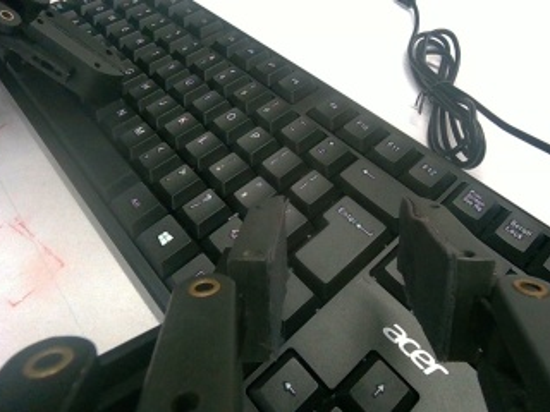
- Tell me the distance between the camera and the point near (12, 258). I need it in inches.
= 6.8
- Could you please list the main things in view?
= Keyboard, coiled cable, gripper fingers, white surface
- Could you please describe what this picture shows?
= A black Acer keyboard lies on a white surface beside a coiled black cable, with dark gripper fingers reaching in over it.
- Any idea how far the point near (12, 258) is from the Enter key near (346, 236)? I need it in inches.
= 5.7
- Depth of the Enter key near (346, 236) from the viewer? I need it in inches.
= 5.4
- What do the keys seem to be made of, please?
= Black plastic
